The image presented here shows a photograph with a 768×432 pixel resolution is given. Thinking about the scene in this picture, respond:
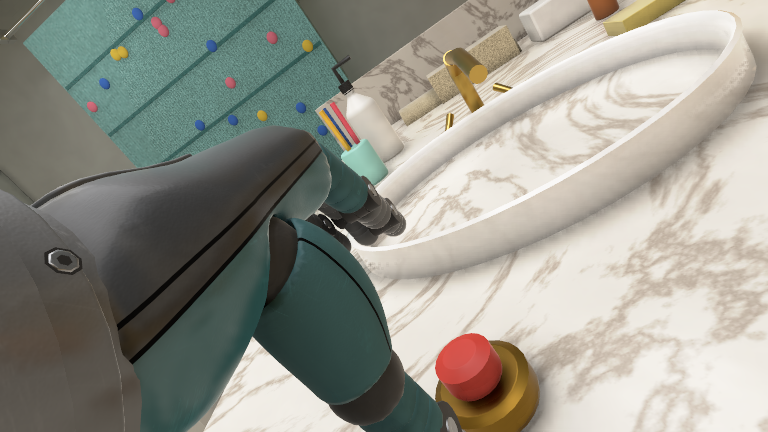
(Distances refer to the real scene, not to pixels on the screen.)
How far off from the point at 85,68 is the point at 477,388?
2652 mm

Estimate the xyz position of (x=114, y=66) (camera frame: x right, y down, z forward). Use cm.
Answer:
(-140.7, -78.1, 214.2)

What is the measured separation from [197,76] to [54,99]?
1.148m

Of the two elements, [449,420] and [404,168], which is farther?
[404,168]

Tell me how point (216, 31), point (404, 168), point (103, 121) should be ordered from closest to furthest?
point (404, 168) < point (216, 31) < point (103, 121)

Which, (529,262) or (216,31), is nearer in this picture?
(529,262)

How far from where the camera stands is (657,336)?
0.244 meters

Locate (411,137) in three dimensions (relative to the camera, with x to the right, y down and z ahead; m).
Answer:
(0.075, -0.215, 1.126)

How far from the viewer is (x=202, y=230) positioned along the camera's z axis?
0.069 metres

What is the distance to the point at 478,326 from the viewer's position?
34.3 cm

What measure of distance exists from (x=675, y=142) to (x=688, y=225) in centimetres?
10.3

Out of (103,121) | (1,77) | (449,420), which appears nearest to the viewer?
(449,420)

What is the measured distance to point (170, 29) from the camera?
2.060 m

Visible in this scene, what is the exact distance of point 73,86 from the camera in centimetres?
219.2

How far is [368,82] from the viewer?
1.455 metres

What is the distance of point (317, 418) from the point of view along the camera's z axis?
1.212 feet

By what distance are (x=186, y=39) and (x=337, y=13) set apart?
0.806 m

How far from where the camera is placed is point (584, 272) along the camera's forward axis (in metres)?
0.322

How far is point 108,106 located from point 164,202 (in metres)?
2.672

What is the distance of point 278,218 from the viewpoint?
0.095 metres

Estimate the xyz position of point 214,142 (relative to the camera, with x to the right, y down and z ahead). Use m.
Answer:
(-0.942, -0.409, 2.281)

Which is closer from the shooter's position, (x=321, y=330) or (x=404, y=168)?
(x=321, y=330)

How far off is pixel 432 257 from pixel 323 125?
189.1 centimetres
